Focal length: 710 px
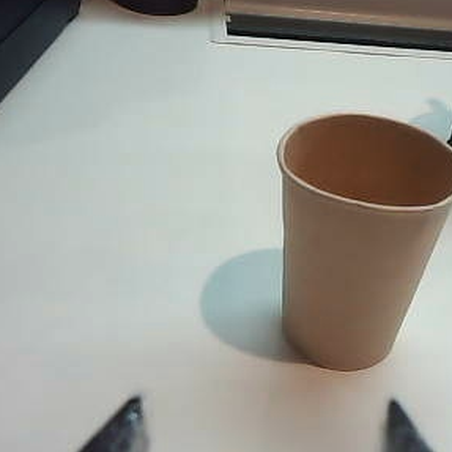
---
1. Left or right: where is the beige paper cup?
right
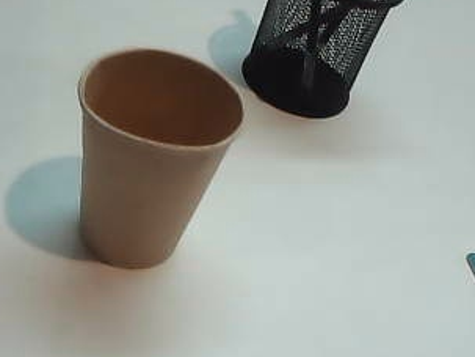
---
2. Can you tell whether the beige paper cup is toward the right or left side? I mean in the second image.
left
